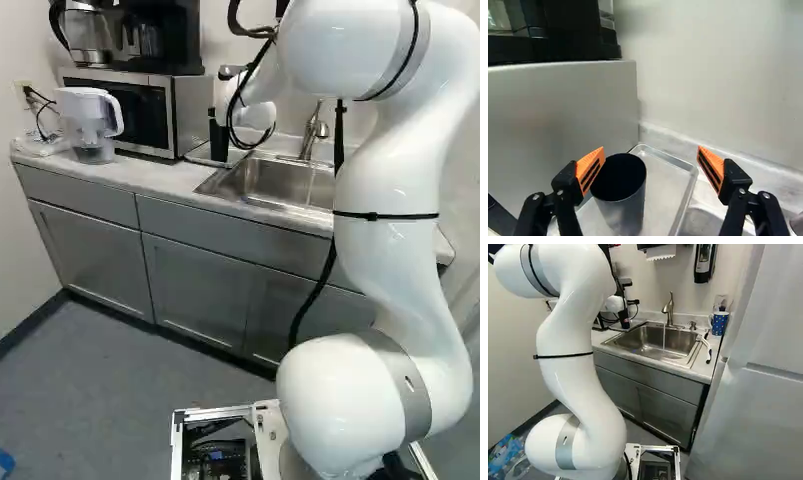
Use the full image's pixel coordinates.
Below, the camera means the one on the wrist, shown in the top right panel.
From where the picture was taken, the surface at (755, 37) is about 23.8 cm away.
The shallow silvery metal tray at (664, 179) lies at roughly 36.6 cm from the camera.
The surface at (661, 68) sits 37.1 cm from the camera.
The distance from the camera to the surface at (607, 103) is 28.6 cm.
